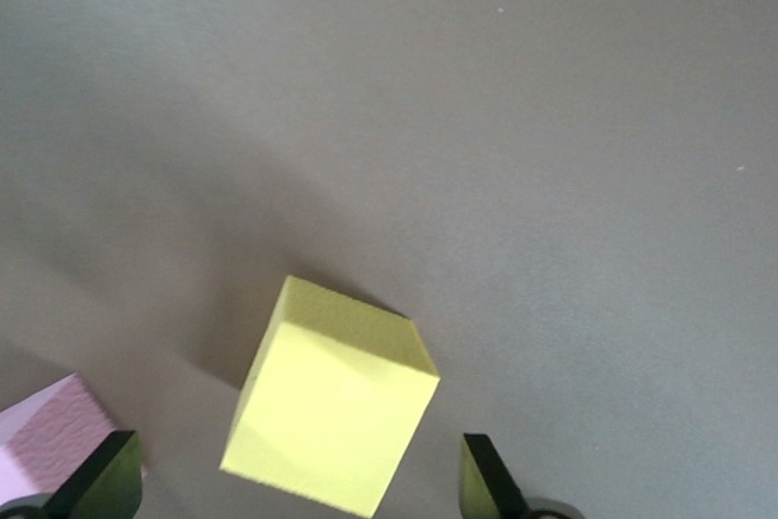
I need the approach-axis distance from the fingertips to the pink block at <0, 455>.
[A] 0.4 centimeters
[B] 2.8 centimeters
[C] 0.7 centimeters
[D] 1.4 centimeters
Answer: B
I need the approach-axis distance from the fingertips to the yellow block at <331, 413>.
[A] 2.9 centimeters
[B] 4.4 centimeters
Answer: A
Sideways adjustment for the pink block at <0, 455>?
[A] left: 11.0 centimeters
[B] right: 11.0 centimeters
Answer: A
